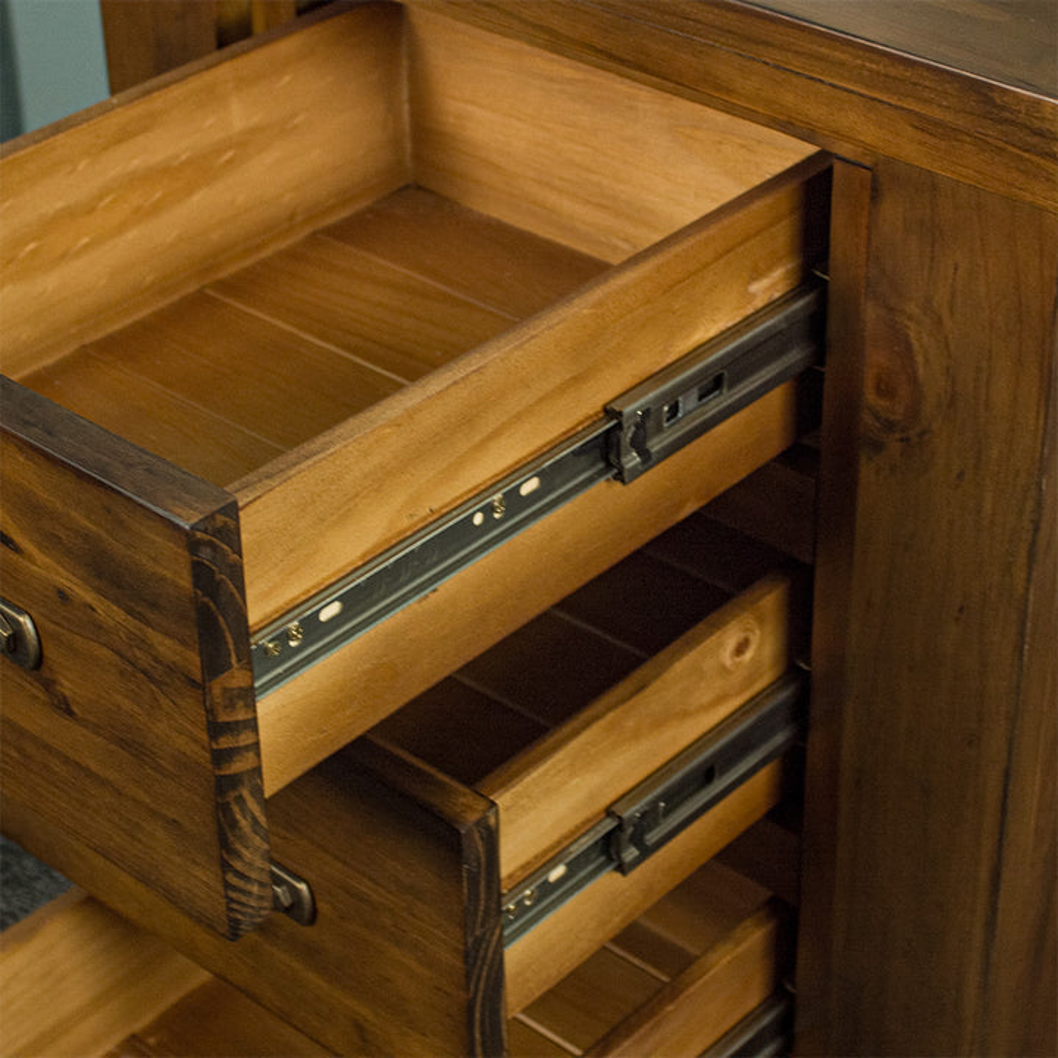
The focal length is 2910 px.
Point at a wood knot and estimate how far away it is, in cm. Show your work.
Position in the image: (892, 388)
Edge pixels: (894, 329), (894, 435)
Span in pixels = 435 − 329 = 106 px
Real span ≈ 5.0 cm
Distance = focal length × real span ÷ span in pixels = 2910 × 5.0 ÷ 106 = 137.3 cm
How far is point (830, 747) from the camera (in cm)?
151.6
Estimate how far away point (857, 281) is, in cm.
136.3
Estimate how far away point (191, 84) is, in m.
1.486
